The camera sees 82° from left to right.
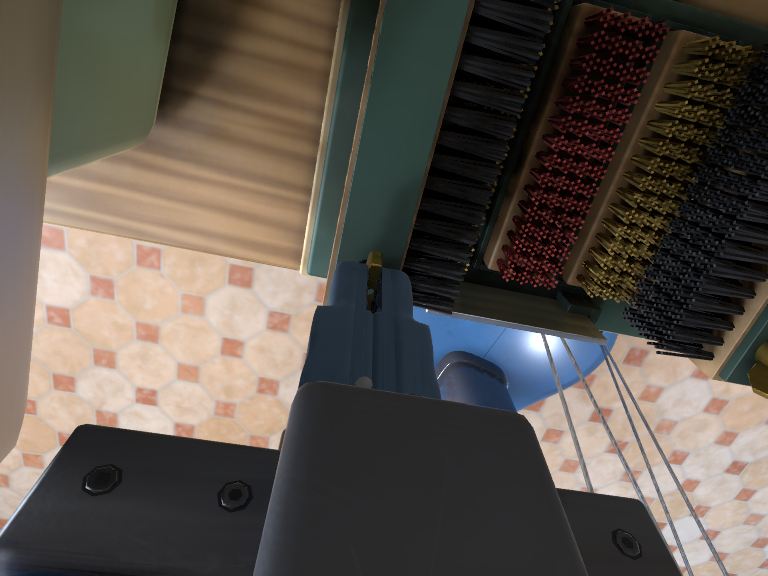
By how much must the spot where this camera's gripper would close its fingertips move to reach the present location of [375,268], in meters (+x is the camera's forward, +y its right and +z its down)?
(-0.013, 0.003, -0.010)

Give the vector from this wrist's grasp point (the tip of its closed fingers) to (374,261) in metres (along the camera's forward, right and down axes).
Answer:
(-0.012, 0.003, -0.012)

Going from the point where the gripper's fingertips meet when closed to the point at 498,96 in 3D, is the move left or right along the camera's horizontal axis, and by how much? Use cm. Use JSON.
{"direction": "right", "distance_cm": 4.8}

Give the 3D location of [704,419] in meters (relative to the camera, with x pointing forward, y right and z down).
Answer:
(1.550, 1.120, 0.460)

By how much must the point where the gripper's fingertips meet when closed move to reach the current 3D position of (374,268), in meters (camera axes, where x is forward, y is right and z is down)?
(-0.013, 0.003, -0.010)

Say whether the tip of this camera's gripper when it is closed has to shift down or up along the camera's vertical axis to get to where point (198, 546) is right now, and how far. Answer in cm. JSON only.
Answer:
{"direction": "down", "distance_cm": 2.9}

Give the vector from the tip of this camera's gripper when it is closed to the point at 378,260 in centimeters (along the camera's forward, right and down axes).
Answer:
(-1.2, 0.4, -1.3)

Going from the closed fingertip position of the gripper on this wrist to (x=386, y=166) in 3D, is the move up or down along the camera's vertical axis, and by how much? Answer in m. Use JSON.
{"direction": "up", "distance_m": 0.048}

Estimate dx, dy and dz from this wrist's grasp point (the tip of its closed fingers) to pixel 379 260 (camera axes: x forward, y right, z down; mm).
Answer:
(-11, 5, -13)

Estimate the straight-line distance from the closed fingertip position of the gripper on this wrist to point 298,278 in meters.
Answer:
1.129

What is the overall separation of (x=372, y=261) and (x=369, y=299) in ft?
0.089

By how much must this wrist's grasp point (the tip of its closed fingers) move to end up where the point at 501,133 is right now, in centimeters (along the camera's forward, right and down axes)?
(0.9, 5.0, -6.2)

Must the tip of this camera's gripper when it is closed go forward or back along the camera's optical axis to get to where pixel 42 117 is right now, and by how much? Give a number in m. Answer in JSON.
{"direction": "back", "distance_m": 0.083}

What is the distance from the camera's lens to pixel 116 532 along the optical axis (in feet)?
0.182

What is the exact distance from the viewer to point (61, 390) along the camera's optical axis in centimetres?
141.3

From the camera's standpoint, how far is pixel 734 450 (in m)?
1.623

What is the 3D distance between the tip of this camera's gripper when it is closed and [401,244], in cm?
3.0

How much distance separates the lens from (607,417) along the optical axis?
60.35 inches
